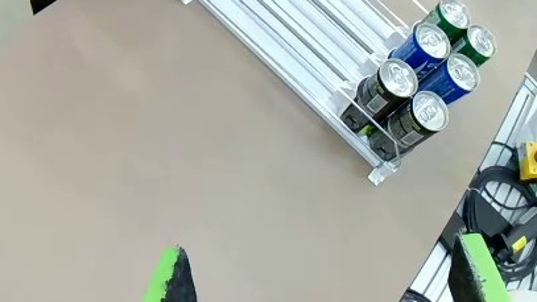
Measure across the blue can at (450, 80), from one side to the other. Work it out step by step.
Real size ≈ 4.8 cm
Opposite edges: (438, 67), (464, 95)
Size in the image = √((464 − 438)² + (95 − 67)²) = 38 px
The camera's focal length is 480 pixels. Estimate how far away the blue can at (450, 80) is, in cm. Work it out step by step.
Distance from the camera = focal length × real size ÷ size in the image = 480 × 4.8 ÷ 38 = 60.6 cm
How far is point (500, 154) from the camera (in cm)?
92.9
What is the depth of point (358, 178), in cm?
62.4
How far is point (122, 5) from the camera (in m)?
0.61
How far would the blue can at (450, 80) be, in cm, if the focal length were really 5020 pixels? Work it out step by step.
Distance from the camera = focal length × real size ÷ size in the image = 5020 × 4.8 ÷ 38 = 634.1 cm
